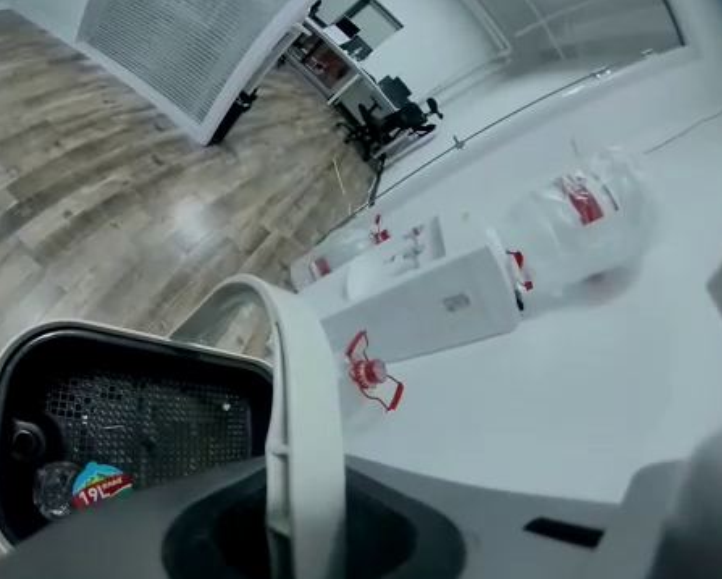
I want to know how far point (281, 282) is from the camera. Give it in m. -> 1.15 m
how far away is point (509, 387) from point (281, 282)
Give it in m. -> 1.00 m
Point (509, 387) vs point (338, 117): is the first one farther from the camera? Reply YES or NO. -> NO
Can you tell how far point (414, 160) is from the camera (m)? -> 2.97 m
